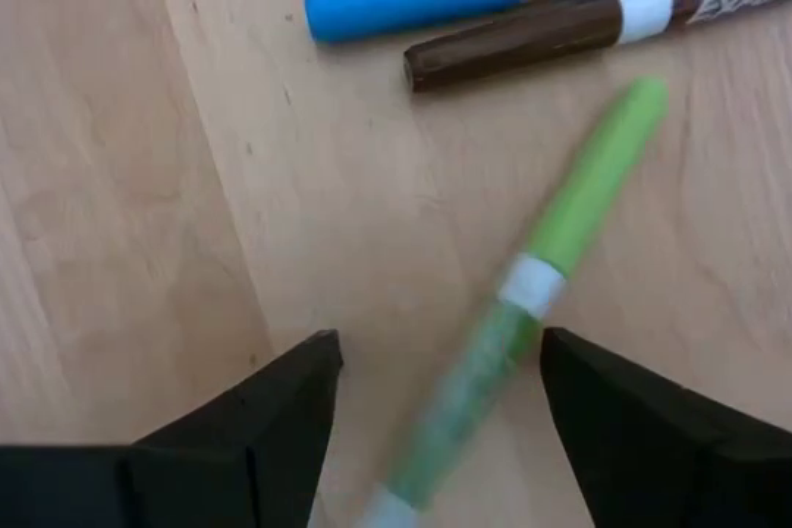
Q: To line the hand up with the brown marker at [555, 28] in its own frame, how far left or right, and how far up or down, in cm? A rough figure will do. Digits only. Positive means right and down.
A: [+2, -7]
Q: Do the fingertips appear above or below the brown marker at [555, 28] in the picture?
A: below
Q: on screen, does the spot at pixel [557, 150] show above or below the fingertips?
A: above
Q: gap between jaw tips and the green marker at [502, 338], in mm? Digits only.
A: 18
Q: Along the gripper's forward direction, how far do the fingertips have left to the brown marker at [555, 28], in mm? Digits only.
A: 8
